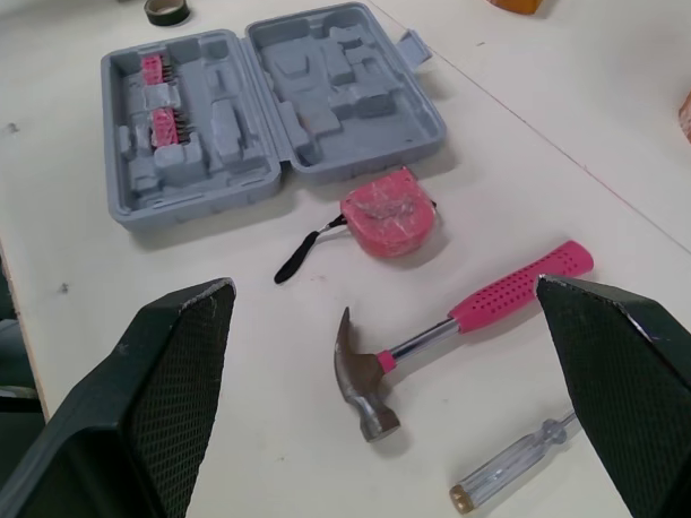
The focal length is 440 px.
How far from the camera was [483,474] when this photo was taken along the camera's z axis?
0.737ft

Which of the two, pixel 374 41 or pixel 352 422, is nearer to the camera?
pixel 352 422

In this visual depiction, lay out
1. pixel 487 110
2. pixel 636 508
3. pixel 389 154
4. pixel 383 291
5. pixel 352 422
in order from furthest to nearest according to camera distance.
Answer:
pixel 487 110, pixel 389 154, pixel 383 291, pixel 352 422, pixel 636 508

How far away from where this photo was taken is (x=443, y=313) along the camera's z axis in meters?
0.28

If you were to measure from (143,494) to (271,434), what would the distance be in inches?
7.53

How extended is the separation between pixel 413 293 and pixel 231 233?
0.433 ft

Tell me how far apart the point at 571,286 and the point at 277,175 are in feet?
0.83

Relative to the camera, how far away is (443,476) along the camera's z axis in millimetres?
229

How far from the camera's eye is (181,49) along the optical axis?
401 millimetres

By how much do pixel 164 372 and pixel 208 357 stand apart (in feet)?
0.06

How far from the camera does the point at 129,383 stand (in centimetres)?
6.1

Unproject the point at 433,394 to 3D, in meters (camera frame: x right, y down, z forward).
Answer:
(0.050, 0.077, 0.251)

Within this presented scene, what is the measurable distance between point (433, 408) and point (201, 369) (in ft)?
0.64

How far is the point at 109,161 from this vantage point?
32.3cm

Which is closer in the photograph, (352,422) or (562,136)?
(352,422)

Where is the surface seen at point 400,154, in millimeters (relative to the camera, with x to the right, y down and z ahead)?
(42, -79, 333)

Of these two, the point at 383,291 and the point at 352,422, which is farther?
the point at 383,291

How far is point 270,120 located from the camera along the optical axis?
0.35 meters

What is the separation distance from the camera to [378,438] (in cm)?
23.2

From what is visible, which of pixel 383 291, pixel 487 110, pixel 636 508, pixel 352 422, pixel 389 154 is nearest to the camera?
pixel 636 508

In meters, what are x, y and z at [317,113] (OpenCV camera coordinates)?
(-0.023, -0.121, 0.366)

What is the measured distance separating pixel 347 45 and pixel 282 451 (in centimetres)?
35.5

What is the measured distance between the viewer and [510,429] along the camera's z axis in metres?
0.24
